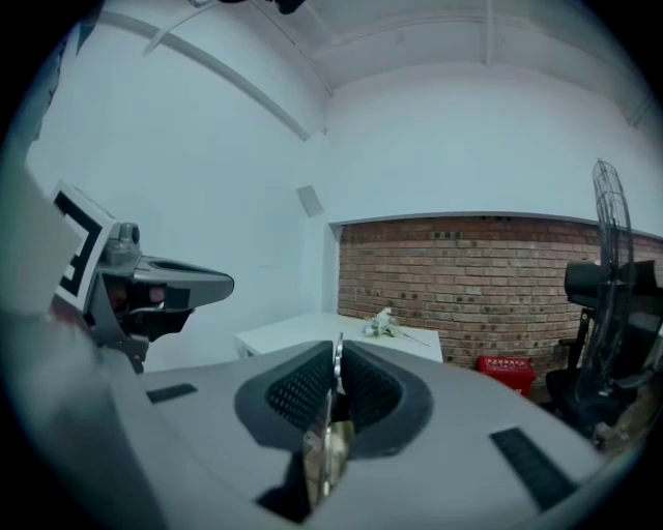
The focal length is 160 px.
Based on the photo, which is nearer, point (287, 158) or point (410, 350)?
point (410, 350)

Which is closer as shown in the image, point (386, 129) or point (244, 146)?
point (244, 146)

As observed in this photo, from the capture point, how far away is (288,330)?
0.728m

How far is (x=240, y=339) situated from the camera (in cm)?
57.8

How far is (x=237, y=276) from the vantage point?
0.733m

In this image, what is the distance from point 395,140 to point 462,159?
1.589 ft

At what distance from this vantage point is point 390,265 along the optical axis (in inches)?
42.55

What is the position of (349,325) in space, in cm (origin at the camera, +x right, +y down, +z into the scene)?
(8.3, 34.3, 84.3)

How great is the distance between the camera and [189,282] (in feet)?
0.344

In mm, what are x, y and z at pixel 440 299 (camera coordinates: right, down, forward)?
(691, 230, 896)

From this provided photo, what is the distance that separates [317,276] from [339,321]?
37.1 cm

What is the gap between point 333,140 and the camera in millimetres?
1178

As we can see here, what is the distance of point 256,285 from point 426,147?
1.385 metres

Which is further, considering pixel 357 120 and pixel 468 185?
pixel 357 120

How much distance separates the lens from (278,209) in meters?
0.950

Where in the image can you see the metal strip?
[328,430]

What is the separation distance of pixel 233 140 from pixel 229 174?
21.8 cm

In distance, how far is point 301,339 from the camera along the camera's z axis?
0.652 metres
